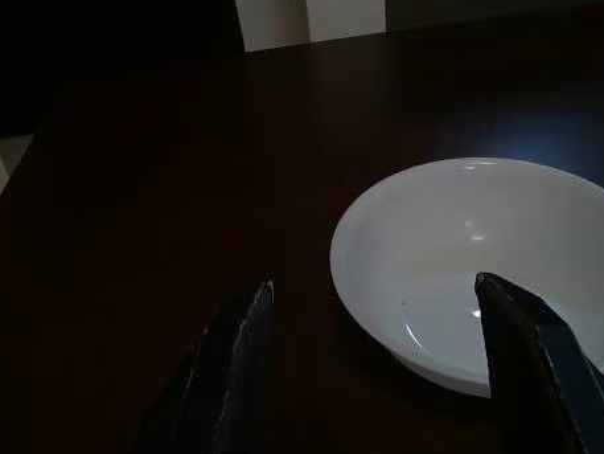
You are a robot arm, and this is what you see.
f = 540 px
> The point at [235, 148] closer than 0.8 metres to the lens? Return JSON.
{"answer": true}
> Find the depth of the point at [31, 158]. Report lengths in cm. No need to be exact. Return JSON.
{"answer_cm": 47}
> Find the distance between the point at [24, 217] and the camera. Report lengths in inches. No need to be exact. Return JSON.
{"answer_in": 16}
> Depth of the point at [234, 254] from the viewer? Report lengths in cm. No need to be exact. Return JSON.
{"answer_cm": 33}
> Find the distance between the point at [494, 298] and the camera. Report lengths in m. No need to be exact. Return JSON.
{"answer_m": 0.10}
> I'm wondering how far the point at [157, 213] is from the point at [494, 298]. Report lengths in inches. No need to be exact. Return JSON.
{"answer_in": 12}
